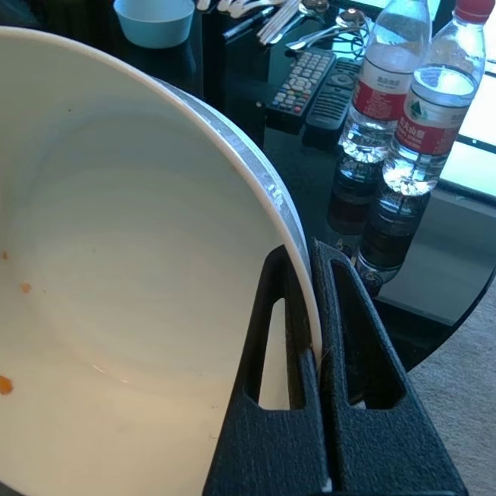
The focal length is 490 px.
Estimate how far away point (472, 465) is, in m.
0.82
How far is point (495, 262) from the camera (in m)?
0.51
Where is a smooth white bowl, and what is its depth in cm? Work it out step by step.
Location: (156, 27)
Edges: (120, 24), (190, 24)
Apparent span = 190 - 120 = 70 px
True span: about 10.5 cm
Distance = focal length * true span / apparent span = 490 * 10.5 / 70 = 73.5 cm
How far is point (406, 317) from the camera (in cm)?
45.2
